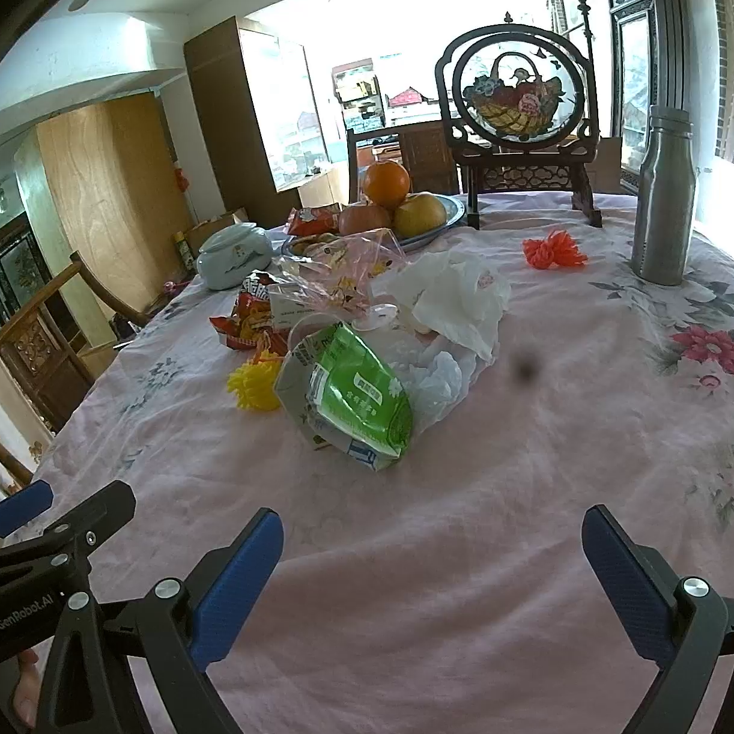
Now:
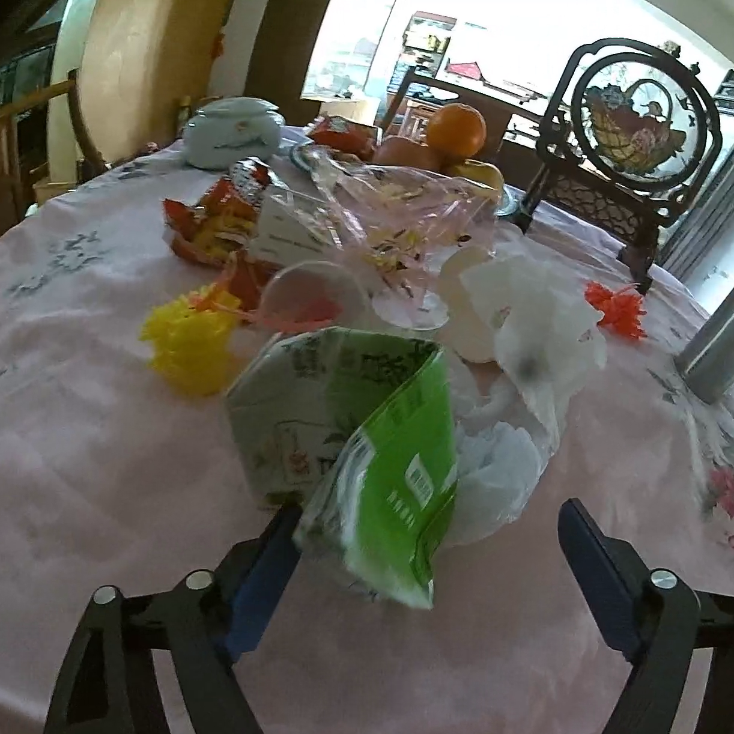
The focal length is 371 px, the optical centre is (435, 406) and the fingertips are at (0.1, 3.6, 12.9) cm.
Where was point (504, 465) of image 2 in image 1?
[434, 374]
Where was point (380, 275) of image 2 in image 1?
[343, 308]
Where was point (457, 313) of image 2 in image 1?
[395, 308]
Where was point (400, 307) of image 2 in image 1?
[366, 320]
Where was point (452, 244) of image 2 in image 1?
[384, 270]
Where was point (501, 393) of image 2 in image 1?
[436, 341]
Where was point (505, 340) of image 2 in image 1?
[422, 310]
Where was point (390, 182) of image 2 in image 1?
[335, 252]
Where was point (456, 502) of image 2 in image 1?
[411, 404]
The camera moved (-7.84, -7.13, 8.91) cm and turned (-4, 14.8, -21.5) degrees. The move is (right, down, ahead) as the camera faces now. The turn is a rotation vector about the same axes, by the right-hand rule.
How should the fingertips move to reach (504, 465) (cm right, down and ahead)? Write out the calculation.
Same point in image 1: (434, 374)
Lens distortion: small
Corrected for the turn = (434, 374) rotated by (4, -14.8, 21.5) degrees = (355, 330)
Parallax in x = 355 − 504 = -149 px
Pixels from centre = 355 − 435 = -80 px
Depth = (focal length × move right − pixels from centre × move ahead) ÷ parallax = (371 × (-7.84) − (-80) × 8.91) ÷ (-149) = (-2908.64 − (-712.8)) ÷ (-149) = -2195.84 ÷ (-149) = 14.7 cm
Right of the camera = (x − centre x) × depth ÷ focal length = (504 − 435) × 14.7 ÷ 371 = 2.7 cm
Down from the camera = (y − centre y) × depth ÷ focal length = (465 − 406) × 14.7 ÷ 371 = 2.3 cm
From the fingertips = (right, down, depth) − fingertips = (2.7, 2.3, 14.7) − (0.1, 3.6, 12.9) = (2.6, -1.3, 1.8) cm
Is that point where the fingertips would close? no
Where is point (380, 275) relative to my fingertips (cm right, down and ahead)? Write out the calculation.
Same point in image 1: (343, 308)
Lens distortion: small
Corrected for the turn = (343, 308) rotated by (4, -14.8, 21.5) degrees = (285, 220)
Parallax in x = 285 − 380 = -95 px
Pixels from centre = 285 − 435 = -150 px
Depth = (focal length × move right − pixels from centre × move ahead) ÷ parallax = (371 × (-7.84) − (-150) × 8.91) ÷ (-95) = (-2908.64 − (-1336.5)) ÷ (-95) = -1572.14 ÷ (-95) = 16.5 cm
Right of the camera ≈ -2.6 cm
Down from the camera ≈ -6.2 cm
From the fingertips = (right, down, depth) − fingertips = (-2.6, -6.2, 16.5) − (0.1, 3.6, 12.9) = (-2.7, -9.8, 3.6) cm
Is that point where the fingertips would close? no
